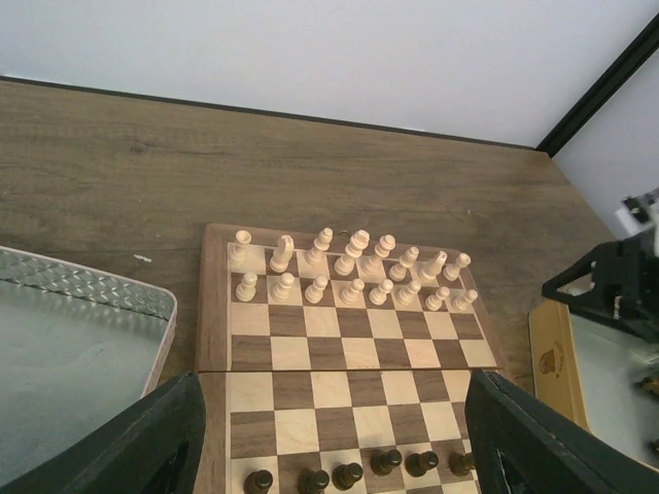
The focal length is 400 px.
- Quick check: how far is pixel (389, 190) from pixel (629, 107), in centimetres?
= 51.2
- Quick check: how far is pixel (613, 191) from pixel (400, 42), in centimetres?
= 49.1
- Quick check: how far is pixel (328, 187) from pixel (372, 109), in centimetres?
= 21.4
- Looking at this photo, would you say pixel (613, 191) is nearer to the camera than pixel (389, 190)? Yes or no?
= No.
- How far from the camera would you say pixel (400, 42) is, in centimetres?
= 56.0
- Pixel (372, 109) is how far from the camera, in centimetres?
= 64.2
